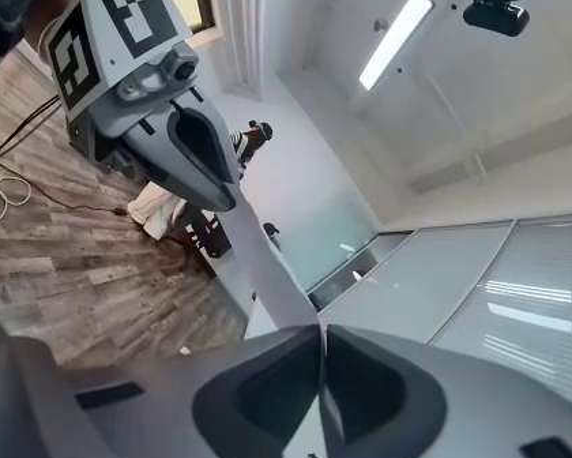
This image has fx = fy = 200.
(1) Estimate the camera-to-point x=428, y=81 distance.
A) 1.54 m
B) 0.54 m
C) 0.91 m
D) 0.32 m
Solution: A
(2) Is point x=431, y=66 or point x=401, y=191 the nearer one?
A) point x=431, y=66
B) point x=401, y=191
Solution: A
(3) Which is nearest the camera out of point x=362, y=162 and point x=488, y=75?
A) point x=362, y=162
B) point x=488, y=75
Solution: B
